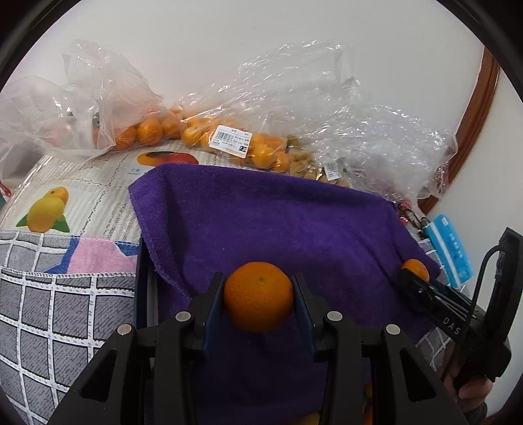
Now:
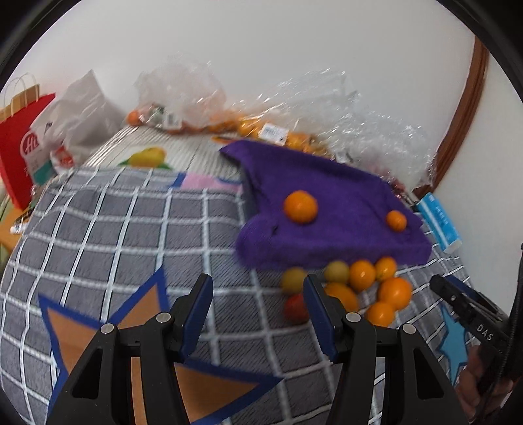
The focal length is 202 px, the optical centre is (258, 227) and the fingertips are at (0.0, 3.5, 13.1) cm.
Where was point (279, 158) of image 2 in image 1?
[227, 188]
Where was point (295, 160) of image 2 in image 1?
[257, 189]
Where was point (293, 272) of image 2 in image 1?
out of view
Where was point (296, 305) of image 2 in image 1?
out of view
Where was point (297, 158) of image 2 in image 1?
[262, 185]
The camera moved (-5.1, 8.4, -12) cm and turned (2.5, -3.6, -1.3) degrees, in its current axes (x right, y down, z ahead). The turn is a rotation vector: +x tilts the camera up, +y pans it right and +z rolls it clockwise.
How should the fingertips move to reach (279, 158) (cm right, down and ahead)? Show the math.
In image 1: (227, 188)
Lens distortion: too large to triangulate
Estimated depth ≈ 31.8 cm
Right of the camera ≈ 3.6 cm
Down from the camera ≈ -11.4 cm
From the fingertips = (right, down, depth) - fingertips = (3.6, -11.4, 31.8) - (0.0, 3.5, 13.1) = (3.6, -14.9, 18.7) cm
Between the fingers? no
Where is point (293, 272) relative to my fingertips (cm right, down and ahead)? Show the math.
In image 1: out of view, so can't triangulate
Estimated depth ≈ 17.2 cm
Right of the camera = (x - centre x) · depth / focal length = (293 - 258) · 17.2 / 202 = 3.0 cm
Down from the camera = (y - centre y) · depth / focal length = (272 - 227) · 17.2 / 202 = 3.8 cm
From the fingertips = (right, down, depth) - fingertips = (3.0, 3.8, 17.2) - (0.0, 3.5, 13.1) = (3.0, 0.3, 4.1) cm
Between the fingers? no
